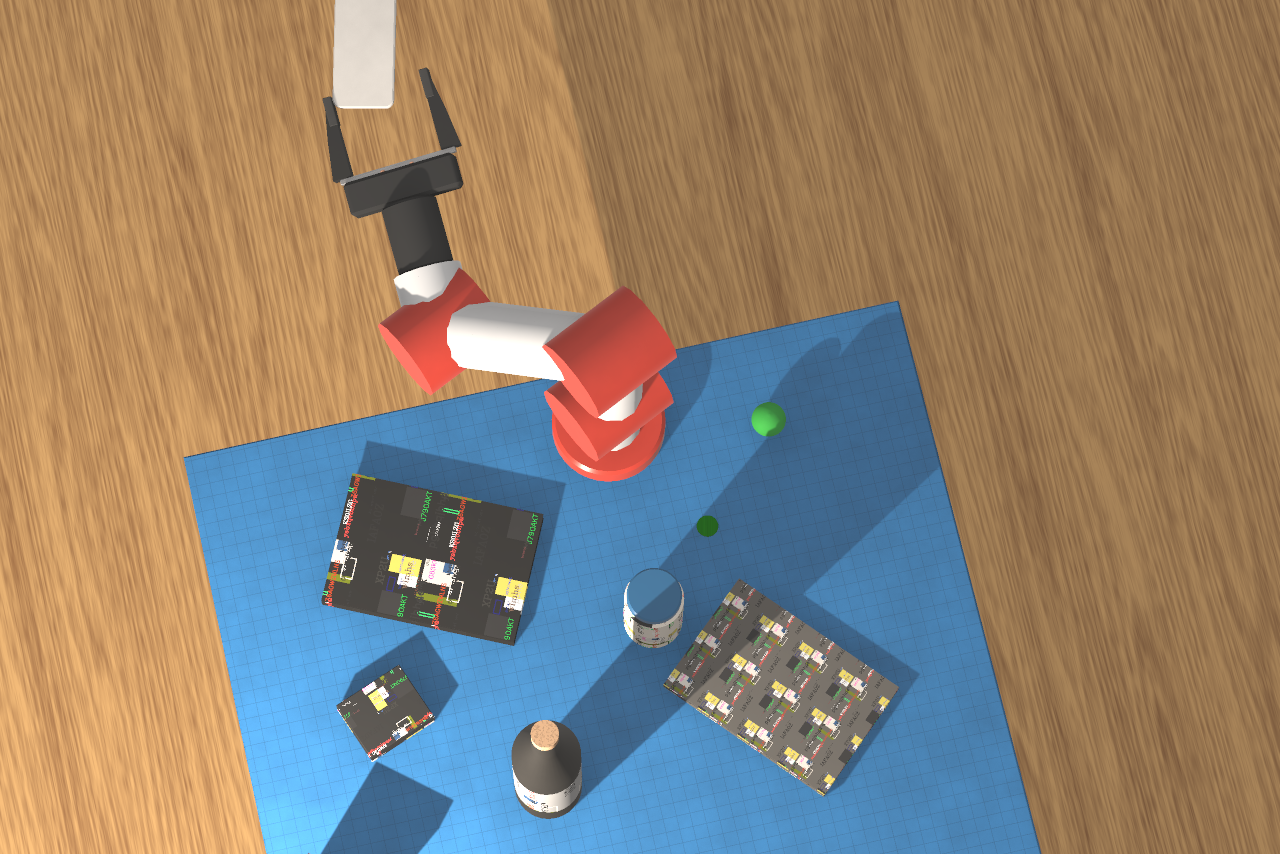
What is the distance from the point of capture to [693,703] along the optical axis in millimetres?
4722

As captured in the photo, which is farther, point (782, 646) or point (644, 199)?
point (644, 199)

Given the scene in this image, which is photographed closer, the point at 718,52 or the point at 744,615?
the point at 744,615

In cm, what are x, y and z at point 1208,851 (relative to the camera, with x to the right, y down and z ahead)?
(76.3, 57.0, 559.0)

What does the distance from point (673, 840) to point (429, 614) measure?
0.378 meters

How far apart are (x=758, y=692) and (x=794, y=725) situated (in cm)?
5.6

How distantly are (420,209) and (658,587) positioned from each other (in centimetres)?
49.6

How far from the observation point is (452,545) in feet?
15.615

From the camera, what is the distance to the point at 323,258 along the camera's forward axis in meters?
5.801

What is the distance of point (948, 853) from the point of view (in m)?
4.690

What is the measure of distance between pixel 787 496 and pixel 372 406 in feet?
3.590

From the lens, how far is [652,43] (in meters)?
5.890

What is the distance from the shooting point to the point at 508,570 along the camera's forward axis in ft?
15.592

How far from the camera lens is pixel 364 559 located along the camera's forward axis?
4754 millimetres

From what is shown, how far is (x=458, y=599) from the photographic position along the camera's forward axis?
474.3cm

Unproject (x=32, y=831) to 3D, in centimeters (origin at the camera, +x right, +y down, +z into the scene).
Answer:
(-81.4, 54.2, 558.4)
